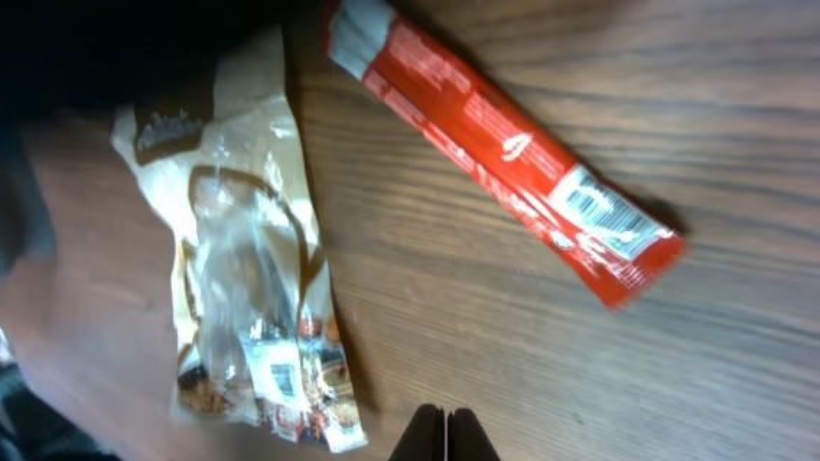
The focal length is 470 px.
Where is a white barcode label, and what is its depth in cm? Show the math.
Pixel: (588, 203)
Opposite edges: (560, 181), (646, 247)
Size in pixels = sqrt((646 - 560)^2 + (247 - 181)^2) = 108 px
Physical size ≈ 3.4 cm
Distance from the camera = focal length * physical size / size in pixels = 470 * 3.4 / 108 = 14.8 cm
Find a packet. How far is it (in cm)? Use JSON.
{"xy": [205, 142], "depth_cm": 21.4}
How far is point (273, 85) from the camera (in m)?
0.200
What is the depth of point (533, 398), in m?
0.198
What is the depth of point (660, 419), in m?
0.171
